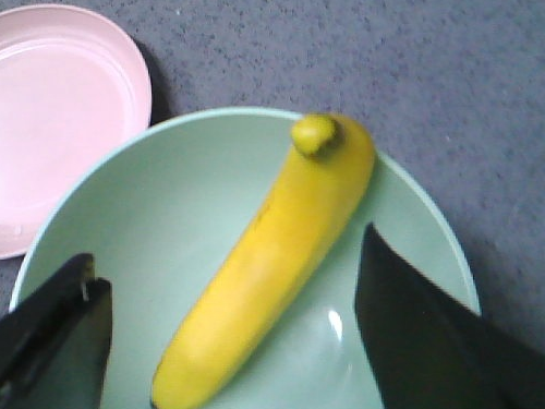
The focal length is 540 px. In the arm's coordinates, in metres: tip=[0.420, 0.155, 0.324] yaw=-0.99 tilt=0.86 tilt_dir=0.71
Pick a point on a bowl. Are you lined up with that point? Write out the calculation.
Bowl: pixel (39, 88)
Where the gripper would land if lowered straight down: (287, 375)
Gap right in the picture ≈ -0.171 m
Gap up in the picture ≈ 0.201 m
Picture right, in the arm's axes = (cos(yaw), sin(yaw)) = (cos(-0.99), sin(-0.99)) = (0.549, -0.836)
Picture up, in the arm's axes = (-sin(yaw), cos(yaw)) = (0.836, 0.549)
Move = gap right × picture right + gap up × picture up = -0.171 × (0.549, -0.836) + 0.201 × (0.836, 0.549) = (0.074, 0.253) m
Goal = tip + move = (0.420, 0.155) + (0.074, 0.253) = (0.494, 0.408) m
Length of the move = √(0.074² + 0.253²) = 0.264 m
Lined up (within 0.02 m)? 0.264 ≥ 0.02, so no
